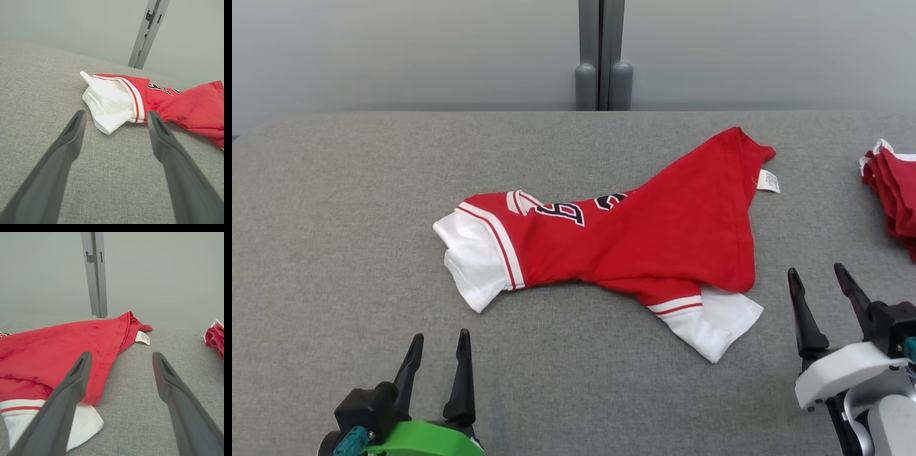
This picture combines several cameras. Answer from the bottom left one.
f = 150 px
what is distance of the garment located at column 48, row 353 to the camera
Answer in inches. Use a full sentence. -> From where the picture was taken, the garment located at column 48, row 353 is about 9 inches away.
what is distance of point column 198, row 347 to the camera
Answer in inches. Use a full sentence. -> From where the picture was taken, point column 198, row 347 is about 12 inches away.
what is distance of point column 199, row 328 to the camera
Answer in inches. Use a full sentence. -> From where the picture was taken, point column 199, row 328 is about 14 inches away.
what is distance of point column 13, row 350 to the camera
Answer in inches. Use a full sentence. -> From where the picture was taken, point column 13, row 350 is about 10 inches away.
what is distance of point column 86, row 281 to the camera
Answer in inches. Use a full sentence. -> From where the picture was taken, point column 86, row 281 is about 26 inches away.
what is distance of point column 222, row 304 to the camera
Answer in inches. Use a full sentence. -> From where the picture was taken, point column 222, row 304 is about 24 inches away.
